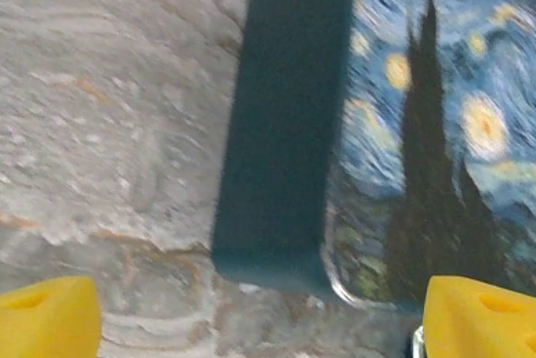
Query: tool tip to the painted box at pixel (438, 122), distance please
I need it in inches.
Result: approx 3.9 inches
